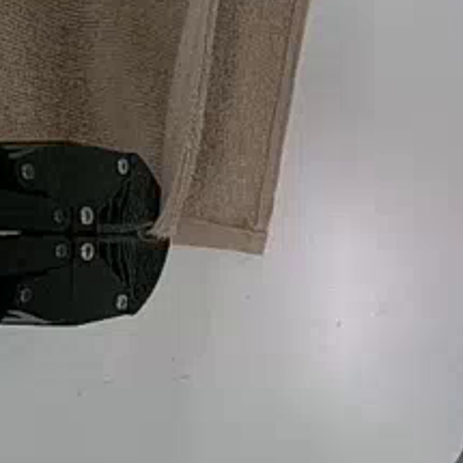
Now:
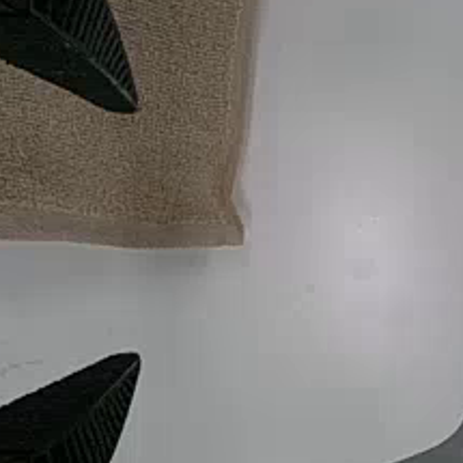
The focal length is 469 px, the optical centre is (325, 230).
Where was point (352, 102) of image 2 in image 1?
[375, 160]
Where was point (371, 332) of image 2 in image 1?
[381, 363]
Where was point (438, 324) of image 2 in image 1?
[437, 358]
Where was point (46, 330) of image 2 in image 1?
[112, 348]
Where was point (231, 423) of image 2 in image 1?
[258, 443]
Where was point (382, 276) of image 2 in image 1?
[392, 312]
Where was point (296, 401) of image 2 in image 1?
[315, 425]
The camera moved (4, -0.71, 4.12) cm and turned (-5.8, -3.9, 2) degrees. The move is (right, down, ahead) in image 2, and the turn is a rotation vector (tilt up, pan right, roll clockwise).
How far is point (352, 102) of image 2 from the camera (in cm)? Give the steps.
In image 1: (375, 160)
Lens distortion: small
Without the rotation = (375, 160) rotated by (5.8, 3.9, -2) degrees = (406, 107)
Disparity in x = 406 - 352 = 54 px
Pixels from centre = 406 - 325 = 81 px
Depth = (focal length * move right - pixels from centre * move ahead) / disparity = (469 * 4 - 81 * 4.12) / 54 = (1876 - 333.72) / 54 = 1542.28 / 54 = 28.6 cm
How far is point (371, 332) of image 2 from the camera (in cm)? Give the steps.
In image 1: (381, 363)
Lens distortion: small
Without the rotation = (381, 363) rotated by (5.8, 3.9, -2) degrees = (416, 312)
Disparity in x = 416 - 371 = 45 px
Pixels from centre = 416 - 325 = 91 px
Depth = (focal length * move right - pixels from centre * move ahead) / disparity = (469 * 4 - 91 * 4.12) / 45 = (1876 - 374.92) / 45 = 1501.08 / 45 = 33.4 cm
